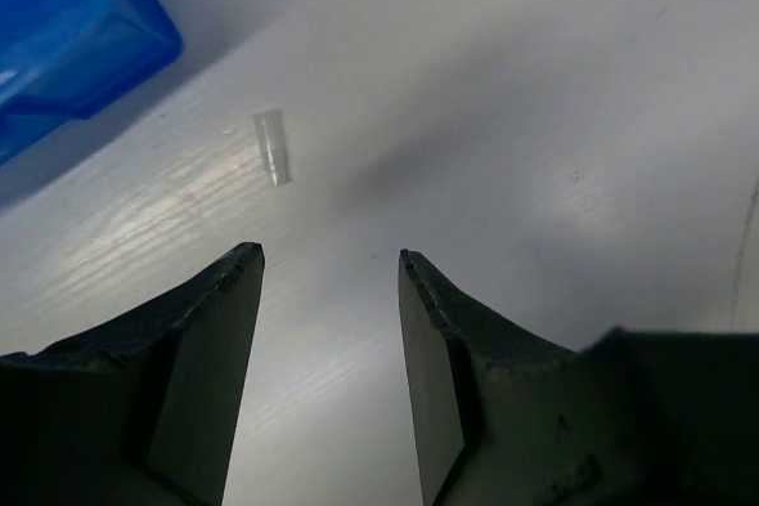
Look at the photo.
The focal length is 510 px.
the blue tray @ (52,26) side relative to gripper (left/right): left
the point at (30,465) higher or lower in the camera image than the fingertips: lower
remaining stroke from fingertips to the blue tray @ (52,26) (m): 0.04
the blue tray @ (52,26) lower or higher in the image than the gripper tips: higher
